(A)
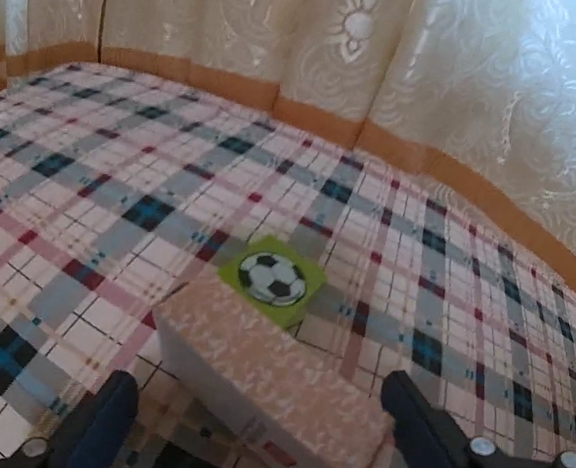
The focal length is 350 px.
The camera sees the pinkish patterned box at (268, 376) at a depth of 88 mm.
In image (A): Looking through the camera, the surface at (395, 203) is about 275 mm away.
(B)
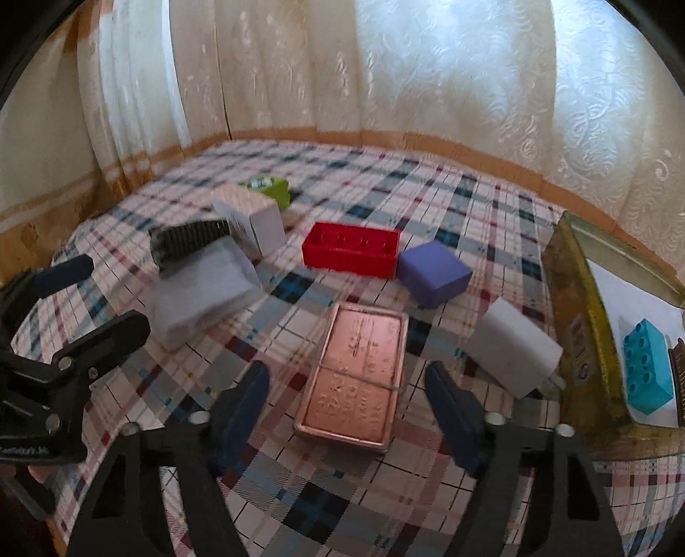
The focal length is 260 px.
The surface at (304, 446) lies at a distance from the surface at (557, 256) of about 230 mm.
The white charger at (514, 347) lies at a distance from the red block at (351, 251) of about 113 mm.
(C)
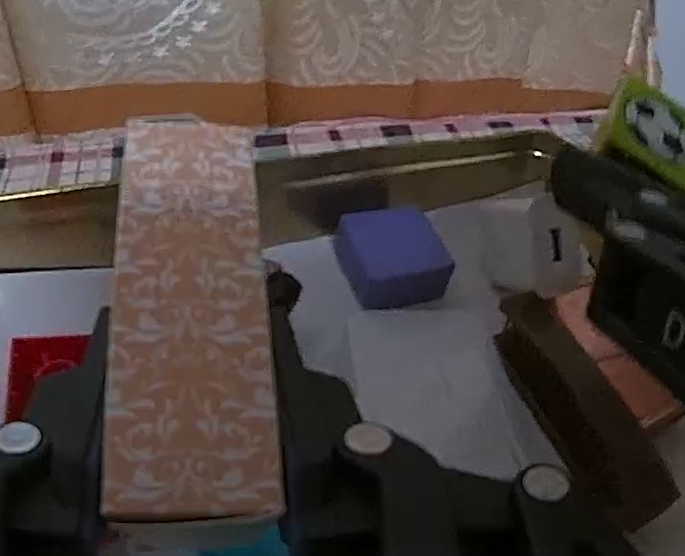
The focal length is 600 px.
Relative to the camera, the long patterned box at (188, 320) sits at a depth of 90 mm.
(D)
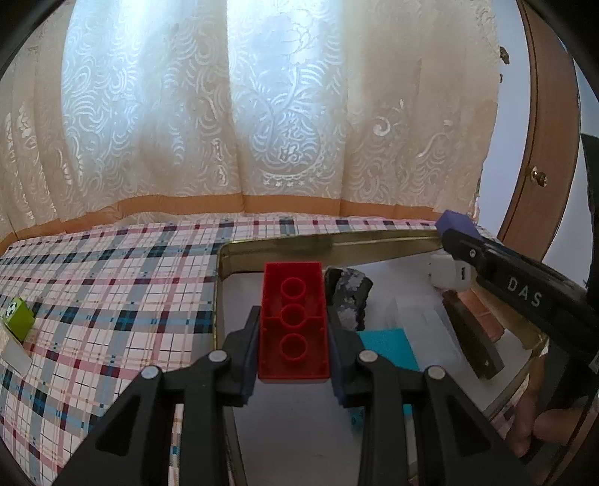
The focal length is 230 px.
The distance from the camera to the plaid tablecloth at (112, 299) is 181 mm.
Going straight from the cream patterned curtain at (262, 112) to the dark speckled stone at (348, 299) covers 240 mm.
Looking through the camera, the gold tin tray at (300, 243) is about 213 mm away.
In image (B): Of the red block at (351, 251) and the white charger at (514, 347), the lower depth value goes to the white charger.
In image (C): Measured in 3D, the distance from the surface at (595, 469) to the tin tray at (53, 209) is 214 mm.
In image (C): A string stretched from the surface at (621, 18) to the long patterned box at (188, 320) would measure 452 mm.
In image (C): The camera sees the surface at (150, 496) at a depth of 75 mm.
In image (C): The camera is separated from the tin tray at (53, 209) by 203 mm.
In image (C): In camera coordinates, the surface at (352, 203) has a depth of 265 mm.
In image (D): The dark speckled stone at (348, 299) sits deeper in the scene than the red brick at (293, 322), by 56 mm.
